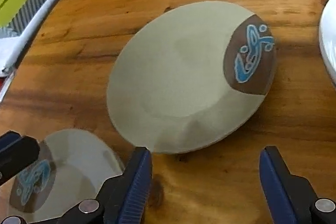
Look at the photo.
Width-wise, the larger grey-green plate @ 185,79 comes in at 14.9 centimeters.
The larger grey-green plate @ 185,79 lies at roughly 22.9 centimeters from the camera.
